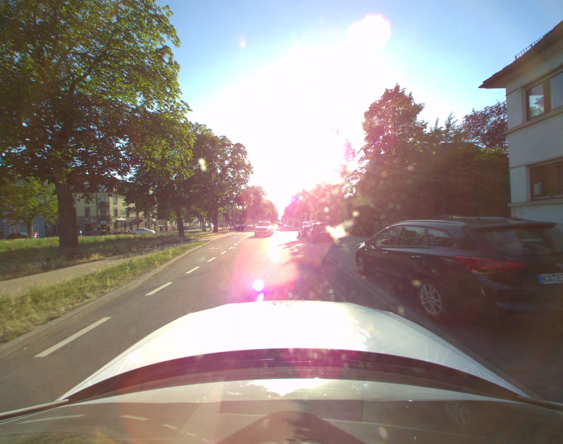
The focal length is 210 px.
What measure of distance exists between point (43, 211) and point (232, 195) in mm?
23499

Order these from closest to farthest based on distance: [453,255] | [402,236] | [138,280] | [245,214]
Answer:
[453,255] → [402,236] → [138,280] → [245,214]

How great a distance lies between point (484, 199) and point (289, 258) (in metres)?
15.2

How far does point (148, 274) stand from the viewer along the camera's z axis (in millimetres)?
6063

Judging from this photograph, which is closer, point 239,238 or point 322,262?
point 322,262

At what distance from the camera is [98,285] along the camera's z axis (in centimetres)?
486

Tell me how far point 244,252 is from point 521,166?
1230cm

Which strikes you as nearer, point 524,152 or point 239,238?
point 524,152

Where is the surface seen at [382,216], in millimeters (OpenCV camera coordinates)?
(6614, -318, 14327)

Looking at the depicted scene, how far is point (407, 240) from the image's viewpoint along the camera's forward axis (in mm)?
4015

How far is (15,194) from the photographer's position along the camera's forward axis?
86.9ft

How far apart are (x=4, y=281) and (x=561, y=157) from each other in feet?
57.0

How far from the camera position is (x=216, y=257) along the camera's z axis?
9369 mm

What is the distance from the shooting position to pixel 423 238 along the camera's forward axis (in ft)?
11.3

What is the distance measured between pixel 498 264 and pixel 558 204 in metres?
8.38

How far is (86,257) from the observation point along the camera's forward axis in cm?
877

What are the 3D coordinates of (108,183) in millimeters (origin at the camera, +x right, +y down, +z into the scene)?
(-8100, -1675, 9637)

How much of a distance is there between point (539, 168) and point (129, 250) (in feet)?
61.6

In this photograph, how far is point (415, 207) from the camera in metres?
14.4

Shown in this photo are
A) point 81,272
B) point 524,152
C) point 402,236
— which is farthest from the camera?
point 524,152

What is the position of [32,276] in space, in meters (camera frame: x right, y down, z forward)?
(-7.37, 1.62, 6.15)

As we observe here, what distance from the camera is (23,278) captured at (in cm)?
591

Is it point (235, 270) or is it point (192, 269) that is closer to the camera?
point (235, 270)
